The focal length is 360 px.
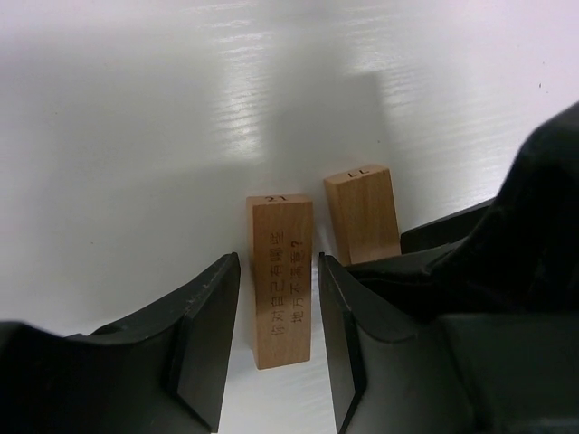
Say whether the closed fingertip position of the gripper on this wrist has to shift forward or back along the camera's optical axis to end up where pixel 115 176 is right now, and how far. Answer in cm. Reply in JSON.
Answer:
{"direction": "back", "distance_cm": 2.0}

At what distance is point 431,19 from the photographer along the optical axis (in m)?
0.146

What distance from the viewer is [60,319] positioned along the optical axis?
13.8cm

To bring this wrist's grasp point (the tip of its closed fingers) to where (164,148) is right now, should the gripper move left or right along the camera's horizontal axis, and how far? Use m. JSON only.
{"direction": "left", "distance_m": 0.041}

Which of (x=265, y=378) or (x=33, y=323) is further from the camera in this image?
(x=265, y=378)

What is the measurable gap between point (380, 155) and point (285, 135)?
0.044 m

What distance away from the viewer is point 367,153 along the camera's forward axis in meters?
0.155

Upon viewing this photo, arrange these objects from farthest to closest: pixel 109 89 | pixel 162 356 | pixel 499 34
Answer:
pixel 499 34 > pixel 109 89 > pixel 162 356

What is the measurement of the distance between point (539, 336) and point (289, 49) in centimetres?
12.8

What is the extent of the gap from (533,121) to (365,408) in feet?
0.564

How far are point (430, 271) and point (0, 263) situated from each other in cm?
14.5

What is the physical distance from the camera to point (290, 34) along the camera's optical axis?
13.3 cm

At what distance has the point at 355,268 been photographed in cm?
13.5

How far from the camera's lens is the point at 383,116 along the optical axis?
15.2 cm

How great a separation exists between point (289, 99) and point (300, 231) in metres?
0.052

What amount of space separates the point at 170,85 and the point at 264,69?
1.38 inches

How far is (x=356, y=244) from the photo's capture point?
0.149 m

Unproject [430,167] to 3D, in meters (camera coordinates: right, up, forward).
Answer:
(0.064, 0.023, 0.165)

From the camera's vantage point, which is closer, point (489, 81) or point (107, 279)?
point (107, 279)

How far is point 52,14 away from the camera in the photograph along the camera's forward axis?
0.112m

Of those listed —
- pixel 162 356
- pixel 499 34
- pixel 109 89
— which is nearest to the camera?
pixel 162 356

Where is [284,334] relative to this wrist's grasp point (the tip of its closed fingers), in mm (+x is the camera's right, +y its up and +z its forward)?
(3, -32, 4)

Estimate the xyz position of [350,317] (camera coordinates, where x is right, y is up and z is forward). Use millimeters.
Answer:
(13, -23, 80)

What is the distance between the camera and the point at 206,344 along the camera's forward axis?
0.299 ft

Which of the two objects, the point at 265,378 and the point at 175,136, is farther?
the point at 265,378

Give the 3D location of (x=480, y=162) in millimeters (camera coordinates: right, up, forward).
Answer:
(92, 27, 172)

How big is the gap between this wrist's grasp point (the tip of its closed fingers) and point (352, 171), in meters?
0.050
